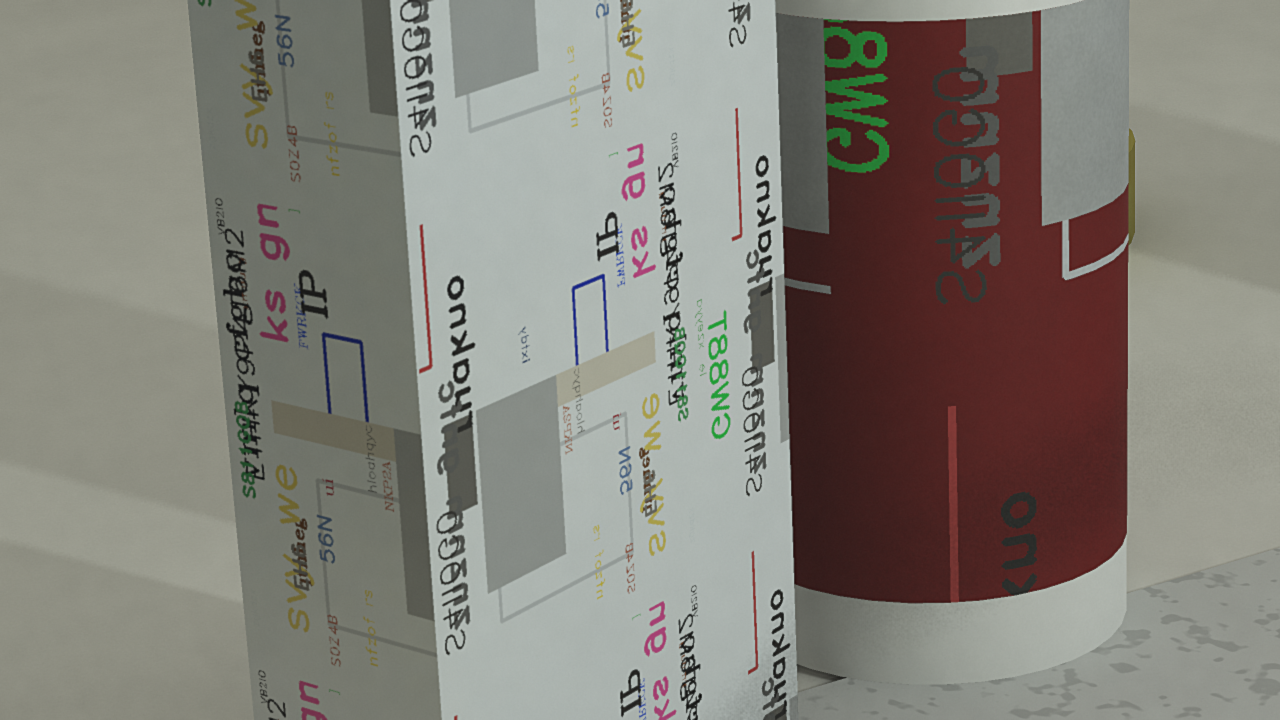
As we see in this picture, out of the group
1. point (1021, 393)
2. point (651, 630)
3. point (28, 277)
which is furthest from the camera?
point (28, 277)

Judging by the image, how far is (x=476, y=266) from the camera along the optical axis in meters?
0.426

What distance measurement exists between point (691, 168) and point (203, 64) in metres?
0.076

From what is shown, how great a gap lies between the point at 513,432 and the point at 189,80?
58.3 cm

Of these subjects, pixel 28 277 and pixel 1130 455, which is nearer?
pixel 1130 455

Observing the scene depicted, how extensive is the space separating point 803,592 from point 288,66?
0.161m

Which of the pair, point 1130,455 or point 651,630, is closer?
point 651,630

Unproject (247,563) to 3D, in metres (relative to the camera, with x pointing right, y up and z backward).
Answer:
(-0.057, -0.029, -0.452)

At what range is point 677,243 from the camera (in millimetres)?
462

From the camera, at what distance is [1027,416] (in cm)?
51.9

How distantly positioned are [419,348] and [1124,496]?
6.83 inches

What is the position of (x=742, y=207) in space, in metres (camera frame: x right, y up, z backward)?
(0.016, 0.023, -0.474)

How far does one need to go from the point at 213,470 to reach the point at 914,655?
185mm

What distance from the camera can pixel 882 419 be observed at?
0.518 m

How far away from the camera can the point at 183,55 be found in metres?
1.035

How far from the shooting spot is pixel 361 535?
1.429 ft

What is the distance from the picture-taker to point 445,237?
42.0 cm

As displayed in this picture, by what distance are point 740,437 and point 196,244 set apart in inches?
14.21

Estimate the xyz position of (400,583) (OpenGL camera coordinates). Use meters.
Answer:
(-0.033, -0.031, -0.433)

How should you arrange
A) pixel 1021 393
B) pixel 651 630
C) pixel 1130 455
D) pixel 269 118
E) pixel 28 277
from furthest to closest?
pixel 28 277 → pixel 1130 455 → pixel 1021 393 → pixel 651 630 → pixel 269 118

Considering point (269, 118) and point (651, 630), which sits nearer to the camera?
point (269, 118)

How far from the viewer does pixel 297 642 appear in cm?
45.0

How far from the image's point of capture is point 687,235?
0.464 meters
